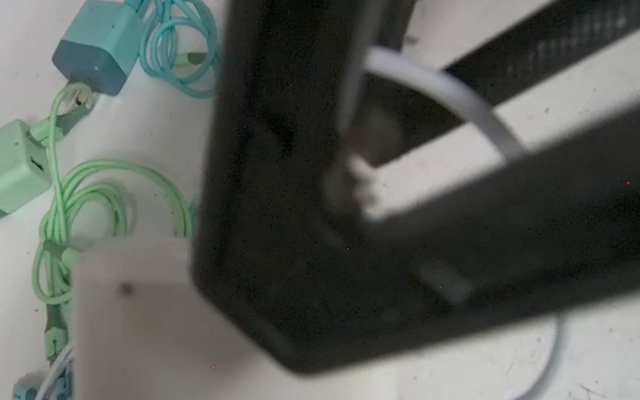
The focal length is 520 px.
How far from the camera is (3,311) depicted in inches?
10.39

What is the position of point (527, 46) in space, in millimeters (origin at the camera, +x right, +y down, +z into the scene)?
(32, -22, 93)

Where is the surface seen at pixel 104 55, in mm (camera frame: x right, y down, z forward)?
(-126, -77, 289)

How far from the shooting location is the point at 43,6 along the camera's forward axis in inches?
14.07

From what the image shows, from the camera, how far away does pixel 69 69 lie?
29.8 cm

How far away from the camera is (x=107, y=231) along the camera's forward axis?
0.271m

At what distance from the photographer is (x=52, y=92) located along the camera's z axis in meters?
0.323

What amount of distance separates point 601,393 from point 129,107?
0.263 m

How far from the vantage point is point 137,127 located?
0.969ft

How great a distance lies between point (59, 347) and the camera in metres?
0.245

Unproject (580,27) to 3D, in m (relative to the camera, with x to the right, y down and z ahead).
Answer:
(0.038, -0.024, 0.092)

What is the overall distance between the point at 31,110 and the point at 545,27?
1.055 ft

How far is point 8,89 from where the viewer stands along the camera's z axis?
13.11 inches

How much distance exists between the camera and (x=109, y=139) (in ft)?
0.974
